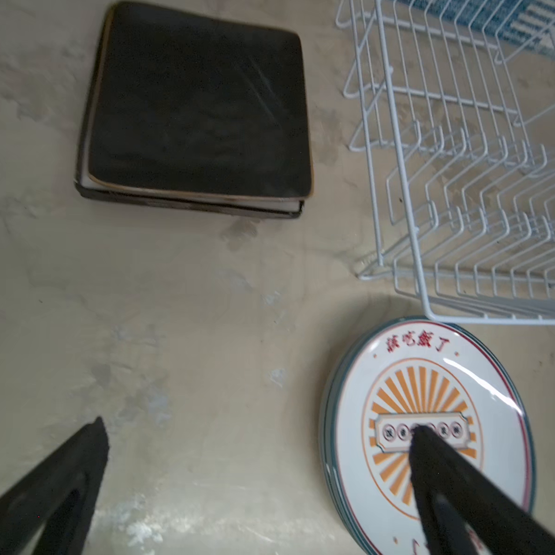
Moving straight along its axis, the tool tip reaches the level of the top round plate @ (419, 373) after sixteen centimetres.
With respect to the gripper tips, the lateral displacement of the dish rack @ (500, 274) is thirty centimetres right.
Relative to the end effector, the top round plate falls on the right.
